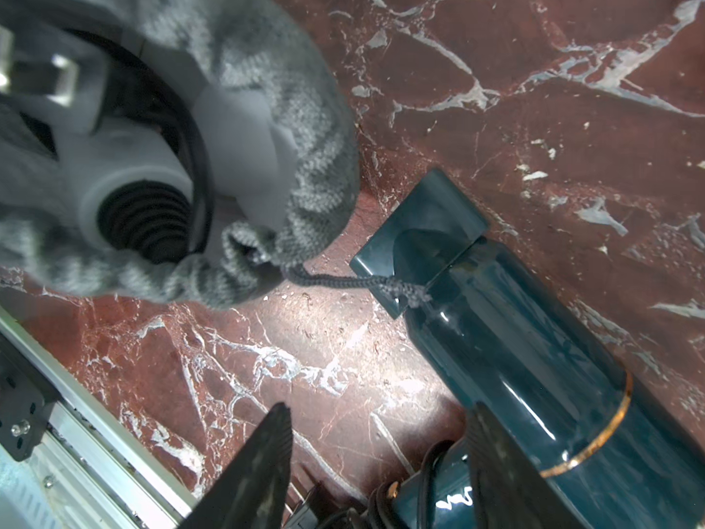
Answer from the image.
<question>Does the hand's line of travel pass the dark teal hair dryer @ (523, 349) at a distance of 1.3 inches or less?</question>
<answer>no</answer>
<question>If the end effector travels 2 inches straight along where it's pointed, does it stop short of the dark teal hair dryer @ (523, 349)?</question>
<answer>no</answer>
